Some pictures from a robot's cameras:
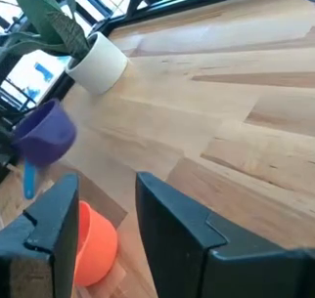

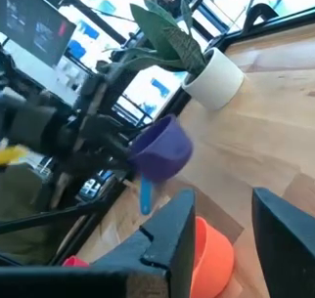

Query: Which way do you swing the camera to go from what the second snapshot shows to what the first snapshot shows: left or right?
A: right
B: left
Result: A
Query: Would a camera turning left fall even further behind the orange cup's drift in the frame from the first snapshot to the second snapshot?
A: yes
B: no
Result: A
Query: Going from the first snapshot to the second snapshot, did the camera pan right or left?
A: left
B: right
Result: A
